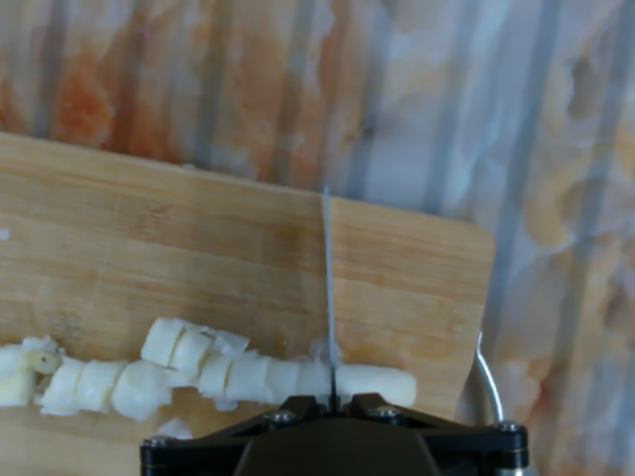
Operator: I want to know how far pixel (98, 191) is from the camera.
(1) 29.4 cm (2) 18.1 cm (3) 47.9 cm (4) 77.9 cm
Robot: (1)
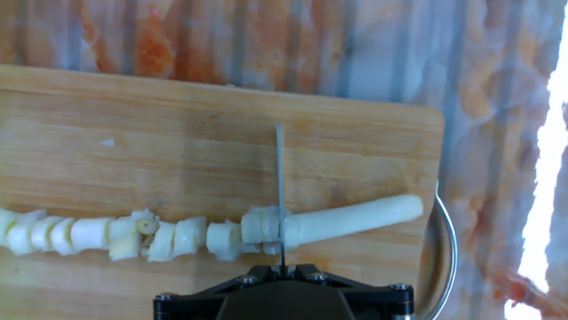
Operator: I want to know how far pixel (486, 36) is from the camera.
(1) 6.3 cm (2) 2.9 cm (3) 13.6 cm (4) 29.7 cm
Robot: (4)
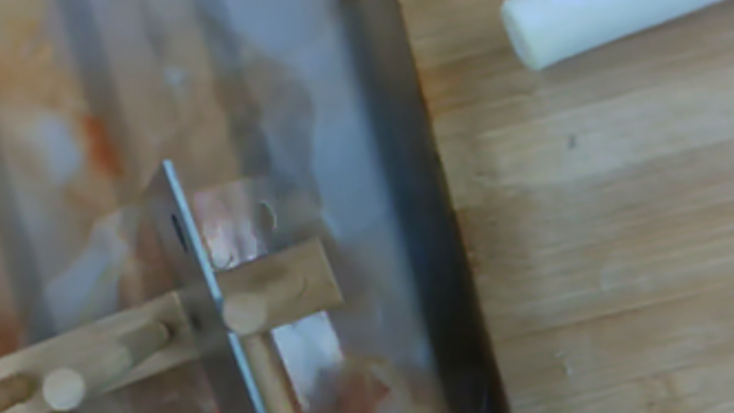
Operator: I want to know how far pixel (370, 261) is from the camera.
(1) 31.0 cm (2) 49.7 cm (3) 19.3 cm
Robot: (1)
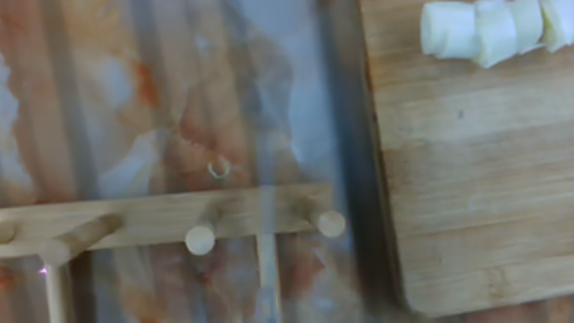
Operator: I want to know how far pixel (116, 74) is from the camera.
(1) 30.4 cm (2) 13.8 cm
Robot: (1)
